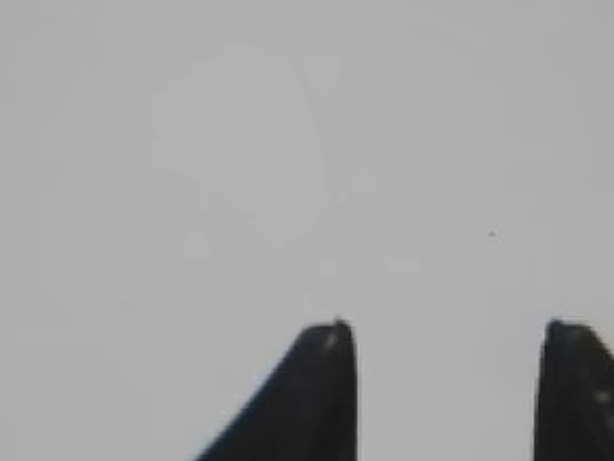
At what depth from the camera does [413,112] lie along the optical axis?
46.6 centimetres

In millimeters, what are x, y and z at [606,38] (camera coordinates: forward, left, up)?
(487, -146, 93)

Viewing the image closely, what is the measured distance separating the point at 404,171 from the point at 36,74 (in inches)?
7.32

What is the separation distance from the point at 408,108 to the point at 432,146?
2.6cm

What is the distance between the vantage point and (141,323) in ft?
1.342

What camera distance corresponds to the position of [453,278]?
40.8cm

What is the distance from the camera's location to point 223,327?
404 millimetres

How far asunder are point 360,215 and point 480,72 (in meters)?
0.101

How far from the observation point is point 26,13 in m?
0.533

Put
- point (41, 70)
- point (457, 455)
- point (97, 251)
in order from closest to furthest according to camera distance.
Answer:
point (457, 455), point (97, 251), point (41, 70)

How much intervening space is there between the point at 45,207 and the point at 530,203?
20.3 cm

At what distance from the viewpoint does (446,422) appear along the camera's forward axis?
1.224 ft

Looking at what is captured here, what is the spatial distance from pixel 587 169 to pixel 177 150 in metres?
0.180

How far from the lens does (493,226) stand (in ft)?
1.384

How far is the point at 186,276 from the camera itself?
16.56 inches

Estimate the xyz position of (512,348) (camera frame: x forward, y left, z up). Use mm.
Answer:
(387, -77, -44)

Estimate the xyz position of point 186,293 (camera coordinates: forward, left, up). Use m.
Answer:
(0.416, 0.046, -0.024)

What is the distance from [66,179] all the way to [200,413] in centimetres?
13.2

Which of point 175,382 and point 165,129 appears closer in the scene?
point 175,382

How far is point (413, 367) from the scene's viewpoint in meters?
0.386

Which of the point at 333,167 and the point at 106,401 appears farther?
the point at 333,167

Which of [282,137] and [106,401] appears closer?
[106,401]

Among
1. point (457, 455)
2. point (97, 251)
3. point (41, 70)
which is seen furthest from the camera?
point (41, 70)
